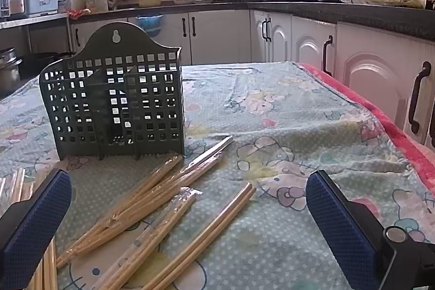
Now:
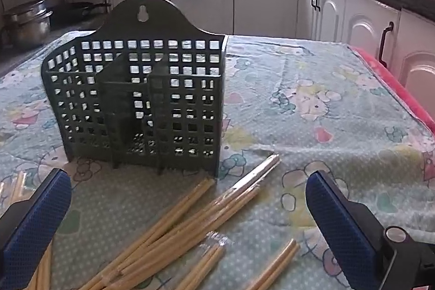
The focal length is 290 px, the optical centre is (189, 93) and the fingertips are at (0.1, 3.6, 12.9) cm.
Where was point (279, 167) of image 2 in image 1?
[233, 144]
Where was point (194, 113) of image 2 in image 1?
[161, 114]
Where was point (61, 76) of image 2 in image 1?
[55, 86]
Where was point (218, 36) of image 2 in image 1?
[175, 49]
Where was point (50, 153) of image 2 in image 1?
[43, 155]
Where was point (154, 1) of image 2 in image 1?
[124, 26]
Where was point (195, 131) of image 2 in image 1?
[163, 128]
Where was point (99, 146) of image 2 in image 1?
[86, 142]
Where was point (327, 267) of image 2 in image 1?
[282, 201]
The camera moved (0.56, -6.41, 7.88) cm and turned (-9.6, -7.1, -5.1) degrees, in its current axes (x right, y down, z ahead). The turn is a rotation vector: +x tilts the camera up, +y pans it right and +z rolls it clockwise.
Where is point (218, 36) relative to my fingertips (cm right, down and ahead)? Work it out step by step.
Same point in image 1: (175, 49)
Lens distortion: small
Corrected for the turn = (175, 49) rotated by (9.6, 7.1, 5.1) degrees = (218, -2)
Shift in y = -2 - 36 = -38 px
Pixels from centre = -2 - 93 = -95 px
Depth = (focal length × move down - pixels from centre × move ahead) / shift = (290 × (-6.41) - (-95) × 7.88) / (-38) = (-1858.9 - (-748.6)) / (-38) = -1110.3 / (-38) = 29.2 cm
Right of the camera ≈ 2.9 cm
Down from the camera ≈ -5.9 cm
From the fingertips = (right, down, depth) - fingertips = (2.9, -5.9, 29.2) - (0.1, 3.6, 12.9) = (2.8, -9.5, 16.3) cm
Between the fingers? no
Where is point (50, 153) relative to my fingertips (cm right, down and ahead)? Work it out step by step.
Same point in image 1: (43, 155)
Lens distortion: large, but it mostly cancels out here
Corrected for the turn = (43, 155) rotated by (9.6, 7.1, 5.1) degrees = (85, 93)
Shift in y = 93 - 153 = -60 px
Pixels from centre = 93 - 93 = 0 px
Depth = (focal length × move down - pixels from centre × move ahead) / shift = (290 × (-6.41) - 0 × 7.88) / (-60) = (-1858.9 - 0) / (-60) = -1858.9 / (-60) = 31.0 cm
Right of the camera ≈ -16.5 cm
Down from the camera ≈ 7.1 cm
From the fingertips = (right, down, depth) - fingertips = (-16.5, 7.1, 31.0) - (0.1, 3.6, 12.9) = (-16.6, 3.5, 18.1) cm
Between the fingers? no
